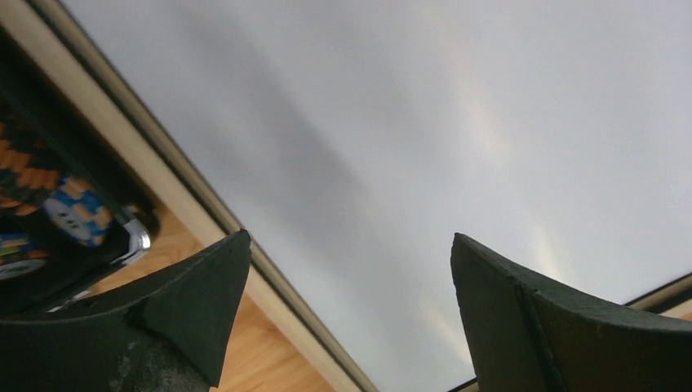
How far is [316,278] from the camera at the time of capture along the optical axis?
248mm

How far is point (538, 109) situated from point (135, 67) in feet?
0.768

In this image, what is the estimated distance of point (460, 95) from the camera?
8.29 inches

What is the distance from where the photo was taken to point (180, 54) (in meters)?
0.183

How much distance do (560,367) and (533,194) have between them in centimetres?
19.5

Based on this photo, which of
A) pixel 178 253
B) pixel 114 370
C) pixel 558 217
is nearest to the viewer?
pixel 114 370

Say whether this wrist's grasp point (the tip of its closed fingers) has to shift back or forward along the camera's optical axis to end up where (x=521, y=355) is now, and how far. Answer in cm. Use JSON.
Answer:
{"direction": "back", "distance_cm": 6.1}

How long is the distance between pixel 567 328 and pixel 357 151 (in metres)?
0.161

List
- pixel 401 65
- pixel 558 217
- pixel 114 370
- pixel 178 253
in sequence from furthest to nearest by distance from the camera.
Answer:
pixel 558 217 → pixel 178 253 → pixel 401 65 → pixel 114 370

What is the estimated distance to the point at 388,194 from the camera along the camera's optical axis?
0.230m

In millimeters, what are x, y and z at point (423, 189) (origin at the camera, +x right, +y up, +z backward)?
(47, 7, -232)

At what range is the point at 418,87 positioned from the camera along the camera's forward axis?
20.6cm

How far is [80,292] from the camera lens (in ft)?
0.617

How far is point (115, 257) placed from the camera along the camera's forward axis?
0.183 metres

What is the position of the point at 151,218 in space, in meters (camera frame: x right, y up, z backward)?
(-0.112, -0.011, -0.195)

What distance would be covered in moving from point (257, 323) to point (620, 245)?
28.4 centimetres

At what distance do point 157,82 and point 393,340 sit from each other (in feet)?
0.791

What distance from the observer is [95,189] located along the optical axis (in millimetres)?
171

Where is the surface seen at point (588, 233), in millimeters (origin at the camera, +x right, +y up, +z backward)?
(178, -26, -263)

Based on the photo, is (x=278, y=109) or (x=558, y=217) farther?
(x=558, y=217)

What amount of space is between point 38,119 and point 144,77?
51 mm

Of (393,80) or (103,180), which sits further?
(393,80)

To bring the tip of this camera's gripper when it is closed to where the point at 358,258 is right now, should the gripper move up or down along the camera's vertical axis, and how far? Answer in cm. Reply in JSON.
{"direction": "down", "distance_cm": 2.4}

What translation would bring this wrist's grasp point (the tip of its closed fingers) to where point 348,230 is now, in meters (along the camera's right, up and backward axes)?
(-0.002, -0.003, -0.087)

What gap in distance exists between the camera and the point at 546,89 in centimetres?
21.6

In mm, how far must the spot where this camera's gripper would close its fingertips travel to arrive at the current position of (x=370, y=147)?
84
